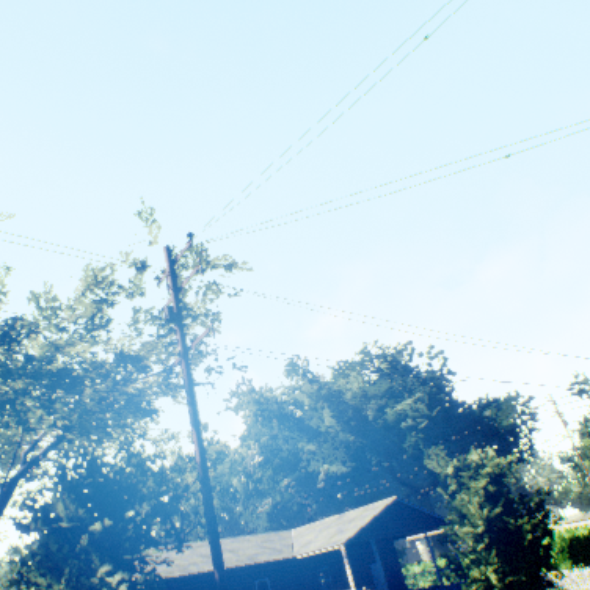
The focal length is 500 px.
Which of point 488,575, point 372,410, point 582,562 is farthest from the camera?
point 372,410

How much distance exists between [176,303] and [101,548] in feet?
21.4

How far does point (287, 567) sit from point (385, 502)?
7367 millimetres

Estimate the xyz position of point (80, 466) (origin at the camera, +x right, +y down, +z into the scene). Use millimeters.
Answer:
(-3860, 3113, 8293)

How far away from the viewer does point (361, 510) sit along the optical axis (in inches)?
1263

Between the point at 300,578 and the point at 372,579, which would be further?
the point at 372,579

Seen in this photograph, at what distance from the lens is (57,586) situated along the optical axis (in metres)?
6.37

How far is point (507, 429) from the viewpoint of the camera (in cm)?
7352

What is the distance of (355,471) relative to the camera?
78.5 meters

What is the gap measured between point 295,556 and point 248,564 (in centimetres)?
348

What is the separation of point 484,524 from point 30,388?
1302 centimetres

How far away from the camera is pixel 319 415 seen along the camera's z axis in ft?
258

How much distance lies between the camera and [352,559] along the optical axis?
3338cm

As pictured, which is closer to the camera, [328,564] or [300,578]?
[300,578]

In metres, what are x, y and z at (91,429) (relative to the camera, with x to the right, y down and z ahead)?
(-6.85, 4.55, 15.71)

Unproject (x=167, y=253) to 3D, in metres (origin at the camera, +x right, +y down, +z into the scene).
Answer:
(-3.39, -1.00, 13.05)

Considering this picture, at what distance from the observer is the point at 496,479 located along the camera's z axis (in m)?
14.9

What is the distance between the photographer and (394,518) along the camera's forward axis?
31021 millimetres

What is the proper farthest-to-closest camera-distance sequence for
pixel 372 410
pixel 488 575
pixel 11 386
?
pixel 372 410 > pixel 488 575 > pixel 11 386

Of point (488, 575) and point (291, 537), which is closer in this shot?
point (488, 575)

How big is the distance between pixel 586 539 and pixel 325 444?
3567cm

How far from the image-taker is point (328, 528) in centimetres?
3188

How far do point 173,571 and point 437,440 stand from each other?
5585 cm
